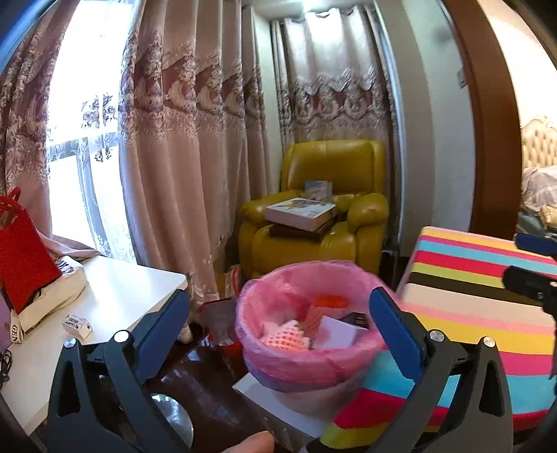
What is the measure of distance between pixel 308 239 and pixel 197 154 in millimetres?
749

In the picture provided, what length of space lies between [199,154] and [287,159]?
33.52 inches

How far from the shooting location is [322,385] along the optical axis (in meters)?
0.229

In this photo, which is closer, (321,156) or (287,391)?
(287,391)

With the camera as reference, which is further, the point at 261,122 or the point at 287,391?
the point at 261,122

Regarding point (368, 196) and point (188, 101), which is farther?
point (368, 196)

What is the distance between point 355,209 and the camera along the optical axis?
3.536ft

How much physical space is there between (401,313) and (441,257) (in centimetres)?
47.9

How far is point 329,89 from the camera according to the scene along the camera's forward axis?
5.294ft

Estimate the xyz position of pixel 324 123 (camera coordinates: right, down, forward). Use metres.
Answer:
(0.406, -0.987, 1.777)

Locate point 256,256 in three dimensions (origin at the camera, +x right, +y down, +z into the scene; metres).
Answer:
(-0.144, 0.153, 1.232)

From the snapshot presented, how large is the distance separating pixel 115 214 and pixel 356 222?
1211 millimetres

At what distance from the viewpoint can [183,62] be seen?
79.7cm

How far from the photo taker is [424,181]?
4.433ft

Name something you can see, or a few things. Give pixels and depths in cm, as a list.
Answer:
- bin (306, 355): 21.0 cm
- white box (336, 336): 33.2 cm
- dark box (355, 318): 34.0 cm
- white table (115, 300): 36.2 cm

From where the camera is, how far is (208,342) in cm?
106.8

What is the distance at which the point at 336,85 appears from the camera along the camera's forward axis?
61.60 inches

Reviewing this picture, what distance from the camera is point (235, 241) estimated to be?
1.515 metres
